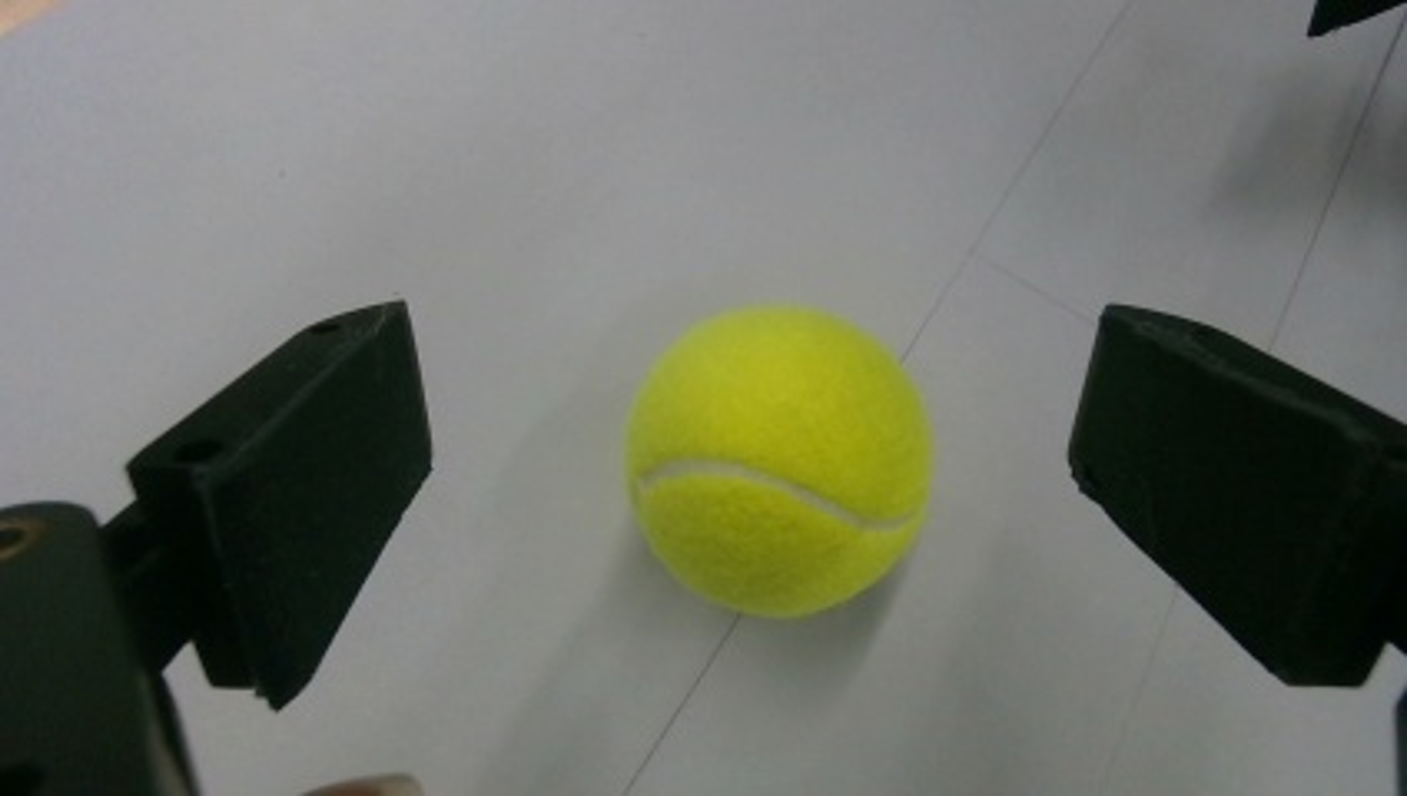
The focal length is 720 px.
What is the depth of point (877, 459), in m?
0.133
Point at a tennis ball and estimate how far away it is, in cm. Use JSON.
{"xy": [778, 459], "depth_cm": 12.8}
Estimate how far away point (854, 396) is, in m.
0.134
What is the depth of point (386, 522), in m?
0.084
